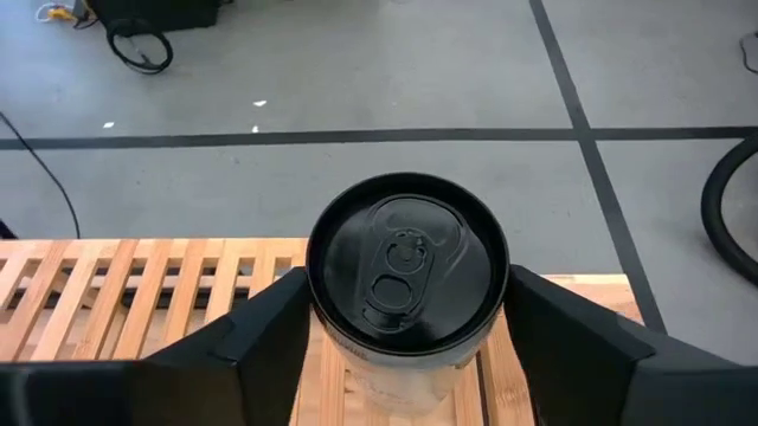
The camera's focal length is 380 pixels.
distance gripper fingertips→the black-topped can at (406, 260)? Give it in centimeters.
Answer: 0.7 cm
